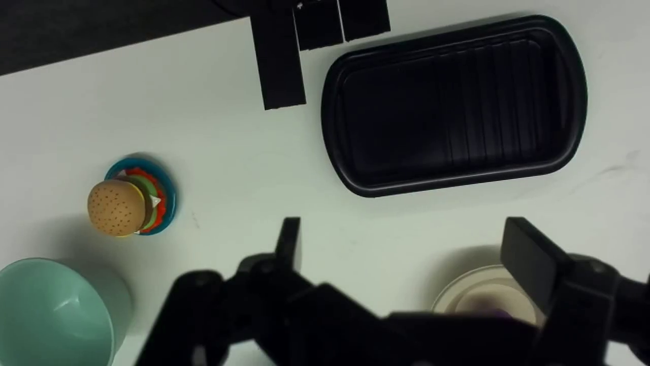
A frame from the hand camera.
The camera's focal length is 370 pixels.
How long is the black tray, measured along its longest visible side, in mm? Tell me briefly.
262 mm or so.
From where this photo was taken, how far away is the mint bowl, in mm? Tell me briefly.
About 471 mm.
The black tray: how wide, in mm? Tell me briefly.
Close to 157 mm.
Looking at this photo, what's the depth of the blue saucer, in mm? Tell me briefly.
About 454 mm from the camera.
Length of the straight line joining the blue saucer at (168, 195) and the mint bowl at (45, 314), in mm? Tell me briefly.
Around 222 mm.
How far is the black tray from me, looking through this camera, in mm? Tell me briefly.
404 mm or so.
